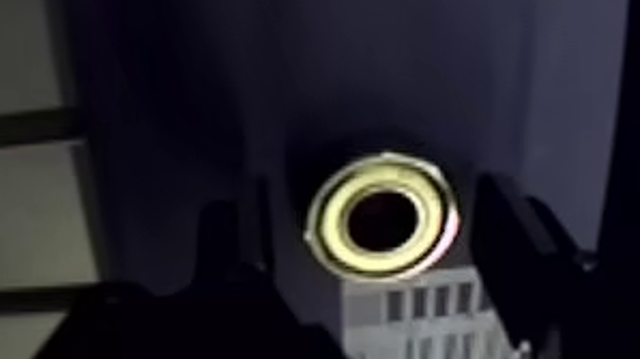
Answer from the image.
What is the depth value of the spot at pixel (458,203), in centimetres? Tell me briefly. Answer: The spot at pixel (458,203) is at a depth of 19.0 cm.
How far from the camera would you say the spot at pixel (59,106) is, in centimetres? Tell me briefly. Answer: From the lens, the spot at pixel (59,106) is about 17.9 cm away.
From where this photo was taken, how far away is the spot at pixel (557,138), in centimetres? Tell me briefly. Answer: Looking through the camera, the spot at pixel (557,138) is about 18.9 cm away.
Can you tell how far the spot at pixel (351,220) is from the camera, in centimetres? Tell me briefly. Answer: The range from the camera to the spot at pixel (351,220) is 18.5 cm.
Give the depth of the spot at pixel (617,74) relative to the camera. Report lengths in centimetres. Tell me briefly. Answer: From where the picture was taken, the spot at pixel (617,74) is about 18.3 cm away.
